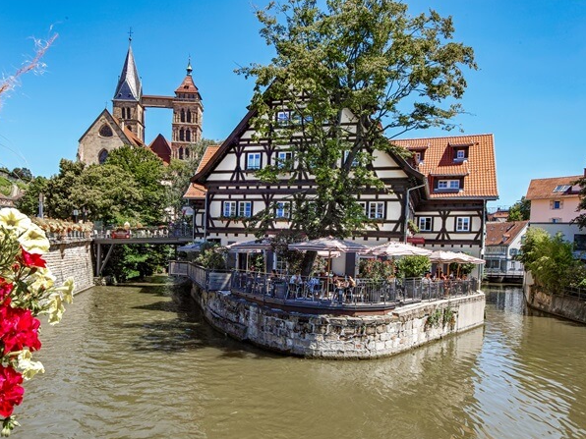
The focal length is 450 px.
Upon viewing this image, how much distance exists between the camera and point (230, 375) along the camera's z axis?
1296 cm

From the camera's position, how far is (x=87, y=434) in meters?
8.96

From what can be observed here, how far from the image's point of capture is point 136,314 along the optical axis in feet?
71.7

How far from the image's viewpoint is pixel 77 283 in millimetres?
29160

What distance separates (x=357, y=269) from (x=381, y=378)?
10.3 metres

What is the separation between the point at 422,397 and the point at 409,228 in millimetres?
14701

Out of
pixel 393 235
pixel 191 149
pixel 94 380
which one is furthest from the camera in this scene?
pixel 191 149

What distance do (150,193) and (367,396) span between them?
120 feet

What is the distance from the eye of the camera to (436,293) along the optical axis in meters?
19.6

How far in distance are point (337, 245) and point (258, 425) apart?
7.55 meters

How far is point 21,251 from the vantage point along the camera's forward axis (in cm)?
266

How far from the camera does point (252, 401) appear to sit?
11.2m

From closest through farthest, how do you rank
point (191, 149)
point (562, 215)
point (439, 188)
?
point (439, 188), point (562, 215), point (191, 149)

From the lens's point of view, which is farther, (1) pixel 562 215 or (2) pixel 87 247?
(1) pixel 562 215

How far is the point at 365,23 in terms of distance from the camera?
54.9 feet

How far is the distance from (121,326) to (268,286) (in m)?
7.20

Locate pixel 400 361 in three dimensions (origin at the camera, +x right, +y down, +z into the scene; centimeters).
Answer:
(359, 479, 1538)

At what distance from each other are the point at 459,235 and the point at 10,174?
91.7 ft

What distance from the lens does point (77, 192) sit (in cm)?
3811

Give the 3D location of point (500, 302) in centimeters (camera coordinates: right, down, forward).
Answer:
(1526, 615, 3418)

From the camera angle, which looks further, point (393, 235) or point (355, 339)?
point (393, 235)

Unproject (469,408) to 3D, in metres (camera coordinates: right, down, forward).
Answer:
(4.53, 4.86, 11.90)

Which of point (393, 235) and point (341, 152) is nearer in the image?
point (341, 152)
